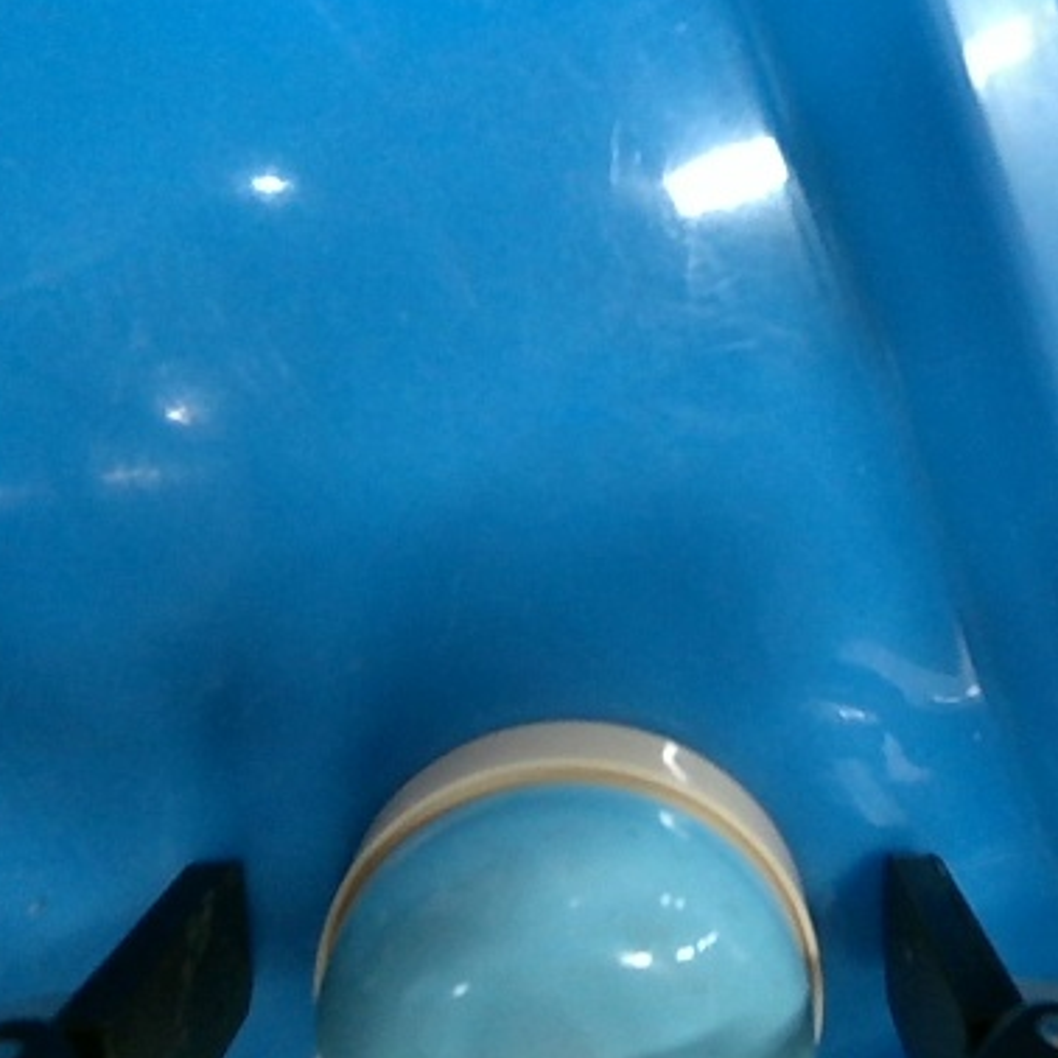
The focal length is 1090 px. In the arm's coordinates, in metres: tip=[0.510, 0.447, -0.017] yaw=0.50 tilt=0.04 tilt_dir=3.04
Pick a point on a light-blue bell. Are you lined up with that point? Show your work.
Light-blue bell: pixel (566, 955)
Where the gripper would land: (564, 877)
Gap right in the picture ≈ 0.005 m
Gap up in the picture ≈ 0.013 m (as if seen from straight overhead; perspective puts the point's pixel below the landing spot)
Picture right, in the arm's axes = (cos(yaw), sin(yaw)) = (cos(0.50), sin(0.50)) = (0.878, 0.479)
Picture up, in the arm's axes = (-sin(yaw), cos(yaw)) = (-0.479, 0.878)
Move = gap right × picture right + gap up × picture up = 0.005 × (0.878, 0.479) + 0.013 × (-0.479, 0.878) = (-0.002, 0.014) m
Goal = tip + move = (0.510, 0.447) + (-0.002, 0.014) = (0.508, 0.461) m
Distance to move = √((-0.002)² + 0.014²) = 0.014 m
Lined up (within 0.02 m)? 0.014 < 0.02, so yes
